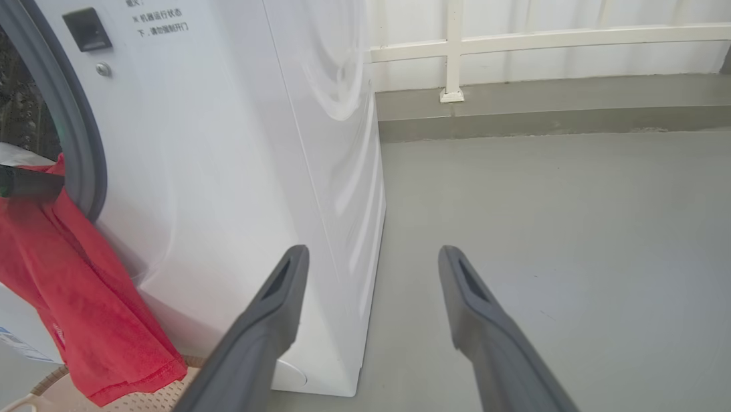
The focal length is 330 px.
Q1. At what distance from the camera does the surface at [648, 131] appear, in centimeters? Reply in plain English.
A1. The surface at [648, 131] is at a depth of 87.0 centimeters.

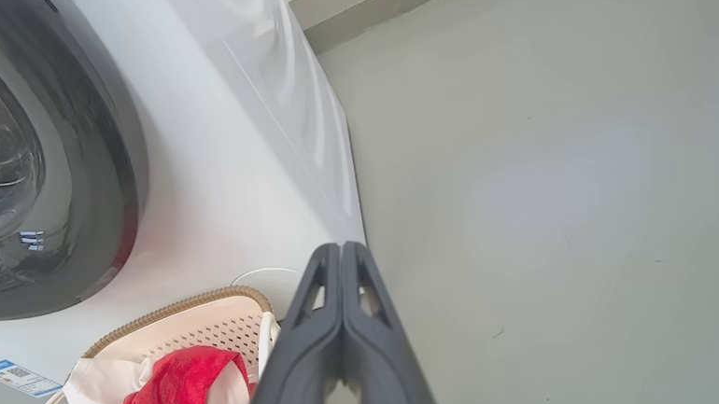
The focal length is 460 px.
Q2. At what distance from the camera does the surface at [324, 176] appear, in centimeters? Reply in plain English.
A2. The surface at [324, 176] is at a depth of 52.6 centimeters.

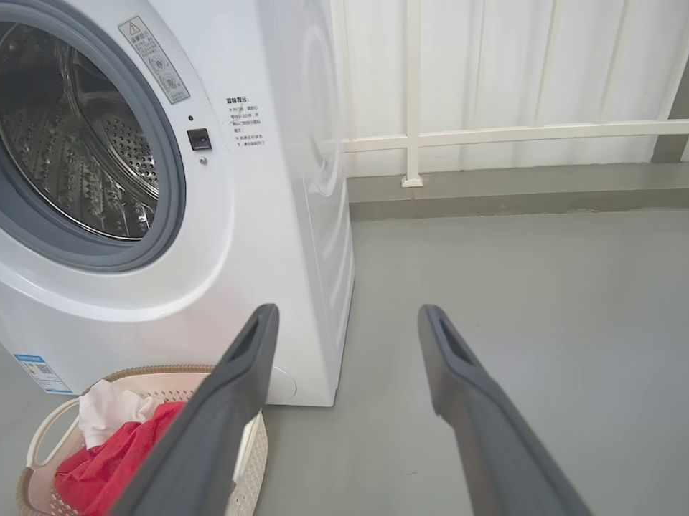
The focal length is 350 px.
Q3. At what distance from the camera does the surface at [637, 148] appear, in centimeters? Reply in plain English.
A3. The surface at [637, 148] is at a depth of 115.8 centimeters.

